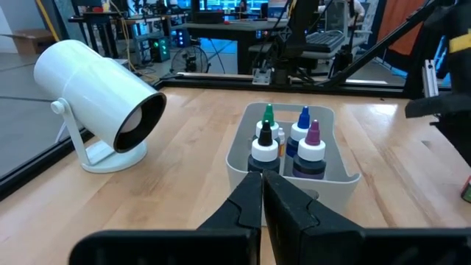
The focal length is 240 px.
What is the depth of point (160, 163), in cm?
39.3
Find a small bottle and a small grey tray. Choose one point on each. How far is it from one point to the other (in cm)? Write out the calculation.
Small bottle: pixel (310, 164), depth ≈ 25.0 cm
Small grey tray: pixel (334, 188), depth ≈ 23.4 cm
Offset in the image plane ≈ 2.9 cm
Depth offset = 25.0 − 23.4 = 1.6 cm
Distance = √(offset in the image plane² + depth offset²) = √(2.9² + 1.6²) = 3.3 cm
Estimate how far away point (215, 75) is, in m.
0.811
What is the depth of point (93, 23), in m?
3.572
